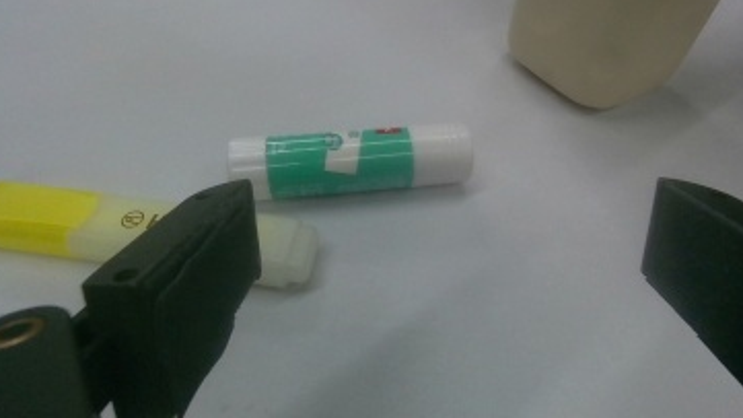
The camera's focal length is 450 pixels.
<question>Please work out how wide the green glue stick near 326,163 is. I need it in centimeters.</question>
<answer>2.4</answer>
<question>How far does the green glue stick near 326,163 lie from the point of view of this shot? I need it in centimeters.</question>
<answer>17.3</answer>
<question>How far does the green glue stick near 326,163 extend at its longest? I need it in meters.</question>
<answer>0.095</answer>
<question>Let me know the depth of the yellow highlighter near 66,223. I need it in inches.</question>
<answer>6.1</answer>
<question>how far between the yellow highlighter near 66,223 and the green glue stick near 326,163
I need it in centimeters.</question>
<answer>9.2</answer>
